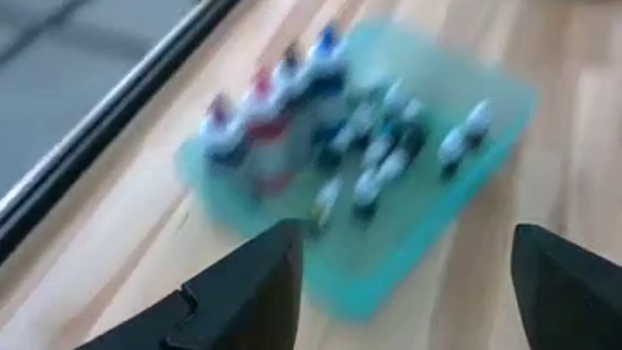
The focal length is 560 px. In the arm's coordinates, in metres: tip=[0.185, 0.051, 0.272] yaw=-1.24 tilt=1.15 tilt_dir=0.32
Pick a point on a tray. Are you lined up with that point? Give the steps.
Tray: pixel (406, 244)
Spot straight below the gripper: below the picture
Offset right in the picture ≈ 0.027 m
Offset up in the picture ≈ 0.203 m
Picture right, in the arm's axes = (cos(yaw), sin(yaw)) = (cos(-1.24), sin(-1.24)) = (0.325, -0.946)
Picture up, in the arm's axes = (-sin(yaw), cos(yaw)) = (0.946, 0.325)
Move = offset right × picture right + offset up × picture up = 0.027 × (0.325, -0.946) + 0.203 × (0.946, 0.325) = (0.201, 0.040) m
Target = tip + move = (0.185, 0.051) + (0.201, 0.040) = (0.386, 0.091) m
Length of the move = √(0.201² + 0.040²) = 0.205 m
Lined up (within 0.02 m)? 0.205 ≥ 0.02, so no
